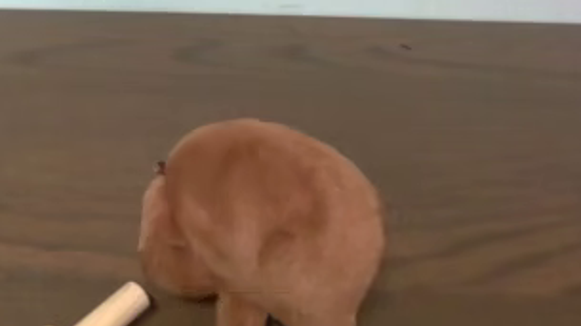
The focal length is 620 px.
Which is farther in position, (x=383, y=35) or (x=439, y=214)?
(x=383, y=35)

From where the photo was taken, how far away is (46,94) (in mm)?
433

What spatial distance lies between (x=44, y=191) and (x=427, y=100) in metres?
0.288

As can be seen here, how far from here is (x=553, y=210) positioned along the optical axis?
0.393 metres

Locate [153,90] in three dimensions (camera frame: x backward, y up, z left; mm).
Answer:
(-455, 54, 103)

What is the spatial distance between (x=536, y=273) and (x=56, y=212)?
25.6cm

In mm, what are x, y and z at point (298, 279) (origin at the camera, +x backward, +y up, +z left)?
(-252, -46, -2)

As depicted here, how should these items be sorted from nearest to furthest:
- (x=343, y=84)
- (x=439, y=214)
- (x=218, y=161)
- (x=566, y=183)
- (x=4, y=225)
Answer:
1. (x=218, y=161)
2. (x=4, y=225)
3. (x=439, y=214)
4. (x=566, y=183)
5. (x=343, y=84)

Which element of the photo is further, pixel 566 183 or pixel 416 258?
pixel 566 183

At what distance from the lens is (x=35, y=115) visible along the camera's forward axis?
1.343 ft

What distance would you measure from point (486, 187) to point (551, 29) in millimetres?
286

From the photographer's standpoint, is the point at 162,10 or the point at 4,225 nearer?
the point at 4,225

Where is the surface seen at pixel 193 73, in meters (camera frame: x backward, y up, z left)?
(-0.485, 0.071, 0.078)

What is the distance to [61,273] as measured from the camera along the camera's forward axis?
11.68 inches

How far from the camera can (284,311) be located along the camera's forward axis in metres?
0.263

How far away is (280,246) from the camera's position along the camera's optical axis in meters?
0.249

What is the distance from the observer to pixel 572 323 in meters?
0.320

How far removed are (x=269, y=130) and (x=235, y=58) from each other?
0.261 meters

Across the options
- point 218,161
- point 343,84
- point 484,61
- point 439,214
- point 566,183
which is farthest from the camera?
point 484,61

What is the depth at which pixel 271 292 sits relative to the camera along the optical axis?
257 mm

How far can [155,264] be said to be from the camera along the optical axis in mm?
280

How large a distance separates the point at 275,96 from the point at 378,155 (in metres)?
0.095

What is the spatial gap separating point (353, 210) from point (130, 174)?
16.7 centimetres
